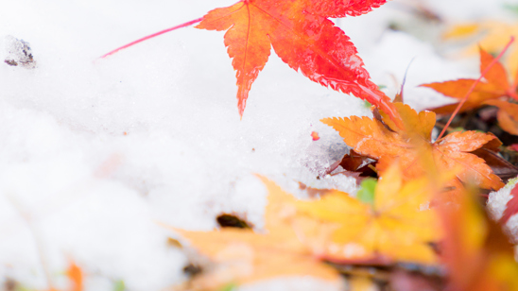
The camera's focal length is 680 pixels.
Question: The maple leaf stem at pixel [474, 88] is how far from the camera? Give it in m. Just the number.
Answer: 0.157

